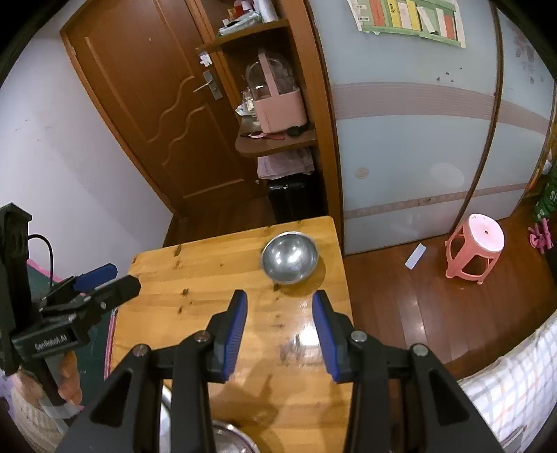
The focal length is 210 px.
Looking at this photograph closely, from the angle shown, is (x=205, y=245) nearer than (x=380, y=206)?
Yes

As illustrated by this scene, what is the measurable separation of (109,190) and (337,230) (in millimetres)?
1391

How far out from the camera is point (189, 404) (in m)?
0.04

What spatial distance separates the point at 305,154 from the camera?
994 mm

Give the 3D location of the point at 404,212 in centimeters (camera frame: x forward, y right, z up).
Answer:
(89.4, 60.3, 13.1)

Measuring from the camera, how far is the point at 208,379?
6.2 centimetres

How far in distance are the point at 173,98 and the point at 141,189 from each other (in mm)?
736

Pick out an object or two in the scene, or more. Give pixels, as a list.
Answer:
- pink stool (477,251)

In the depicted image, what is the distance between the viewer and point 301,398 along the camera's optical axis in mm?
294

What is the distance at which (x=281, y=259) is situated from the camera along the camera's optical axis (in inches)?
16.92

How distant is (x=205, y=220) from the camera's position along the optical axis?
65.79 inches

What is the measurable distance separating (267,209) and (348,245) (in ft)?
2.30

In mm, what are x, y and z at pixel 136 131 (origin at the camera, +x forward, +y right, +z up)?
(1067, -970, 739)

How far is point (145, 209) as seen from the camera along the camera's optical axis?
1373 mm

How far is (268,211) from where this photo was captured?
5.056ft

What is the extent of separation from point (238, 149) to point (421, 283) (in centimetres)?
111.2

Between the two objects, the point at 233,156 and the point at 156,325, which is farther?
the point at 233,156

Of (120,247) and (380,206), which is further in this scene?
(120,247)
